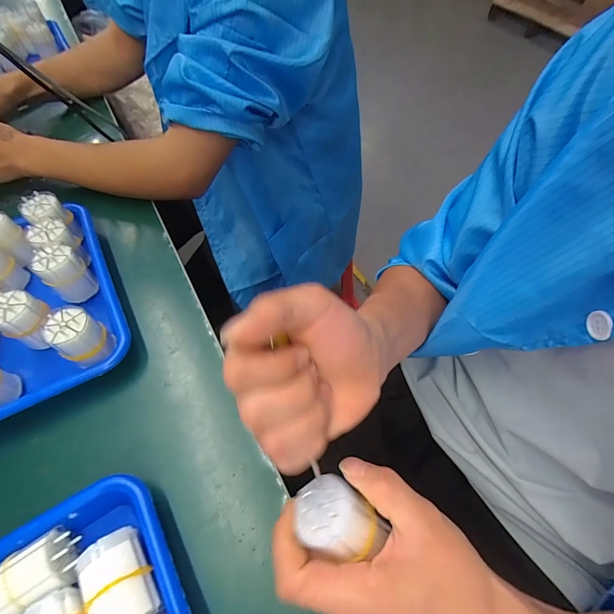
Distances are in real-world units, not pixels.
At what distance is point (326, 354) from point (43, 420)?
0.288 m

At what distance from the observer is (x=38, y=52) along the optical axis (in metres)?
0.665

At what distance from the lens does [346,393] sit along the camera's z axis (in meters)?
0.218

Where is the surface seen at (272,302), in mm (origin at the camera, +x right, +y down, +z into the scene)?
(-18, -3, 180)

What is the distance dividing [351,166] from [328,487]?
0.587 metres

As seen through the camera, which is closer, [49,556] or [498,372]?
[49,556]

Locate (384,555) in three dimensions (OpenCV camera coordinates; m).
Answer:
(0.044, 0.142, 0.194)

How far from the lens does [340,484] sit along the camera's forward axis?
0.205m

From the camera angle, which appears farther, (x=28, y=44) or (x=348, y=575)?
(x=28, y=44)

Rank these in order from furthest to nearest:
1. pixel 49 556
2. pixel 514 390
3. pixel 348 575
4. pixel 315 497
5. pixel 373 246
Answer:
pixel 373 246 → pixel 514 390 → pixel 49 556 → pixel 315 497 → pixel 348 575

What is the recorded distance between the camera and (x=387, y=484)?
0.201 meters

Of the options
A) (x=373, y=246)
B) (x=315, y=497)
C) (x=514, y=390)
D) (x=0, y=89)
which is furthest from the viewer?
(x=373, y=246)

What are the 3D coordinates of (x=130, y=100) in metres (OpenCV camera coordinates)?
(-0.762, -0.890, 1.461)

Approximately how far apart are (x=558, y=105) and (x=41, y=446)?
0.474 metres

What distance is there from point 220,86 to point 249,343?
310 millimetres

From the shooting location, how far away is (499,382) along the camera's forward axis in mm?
357

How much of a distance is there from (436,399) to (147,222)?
431 millimetres

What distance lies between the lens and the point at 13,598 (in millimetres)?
218

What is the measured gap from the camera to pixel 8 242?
371 mm

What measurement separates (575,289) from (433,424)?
0.235m

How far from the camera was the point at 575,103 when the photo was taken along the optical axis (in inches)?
8.07

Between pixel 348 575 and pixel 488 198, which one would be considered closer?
pixel 348 575

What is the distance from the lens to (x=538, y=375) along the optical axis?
32.5 cm
